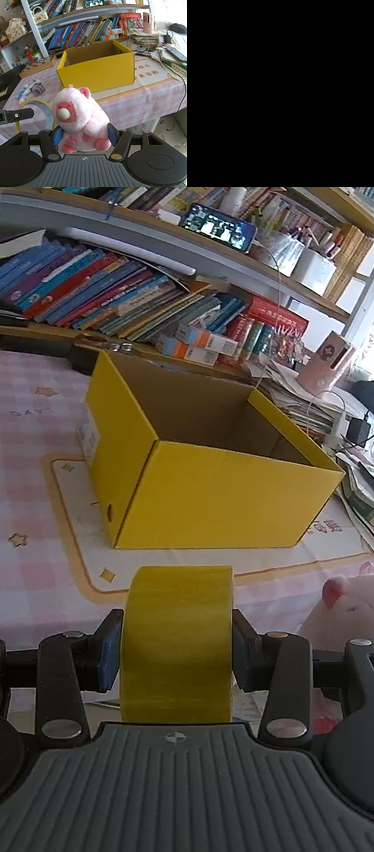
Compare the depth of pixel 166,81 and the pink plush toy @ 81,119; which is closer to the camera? pink plush toy @ 81,119
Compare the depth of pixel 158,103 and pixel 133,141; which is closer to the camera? pixel 133,141
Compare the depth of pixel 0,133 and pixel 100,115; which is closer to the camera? pixel 100,115
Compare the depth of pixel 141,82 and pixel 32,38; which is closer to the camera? pixel 141,82
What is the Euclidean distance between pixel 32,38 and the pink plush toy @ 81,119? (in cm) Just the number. 111.7
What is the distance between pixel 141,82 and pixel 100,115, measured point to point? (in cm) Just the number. 30.0
